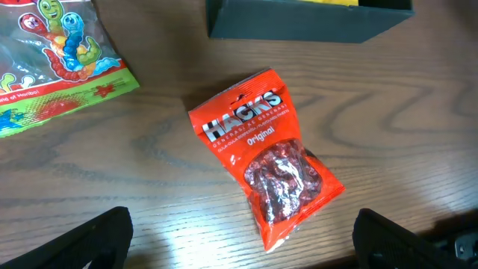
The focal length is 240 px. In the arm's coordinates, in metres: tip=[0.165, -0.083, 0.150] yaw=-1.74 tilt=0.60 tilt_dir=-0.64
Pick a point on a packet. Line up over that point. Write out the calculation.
Packet: at (244, 122)
Spot straight below the gripper: (191, 177)
Offset right in the picture: about 0.047 m
Offset up in the picture: about 0.057 m
Picture right, in the arm's axes = (cos(yaw), sin(yaw)) = (cos(-1.74), sin(-1.74)) = (-0.168, -0.986)
Picture up, in the arm's axes = (-sin(yaw), cos(yaw)) = (0.986, -0.168)
Move = offset right * picture right + offset up * picture up = 0.047 * (-0.168, -0.986) + 0.057 * (0.986, -0.168) = (0.048, -0.056) m
New position = tip + move = (0.165, -0.083) + (0.048, -0.056) = (0.213, -0.139) m
Length of the move = sqrt(0.048^2 + (-0.056)^2) = 0.074 m
Lined up before the move (within 0.02 m)? 0.074 >= 0.02, so no
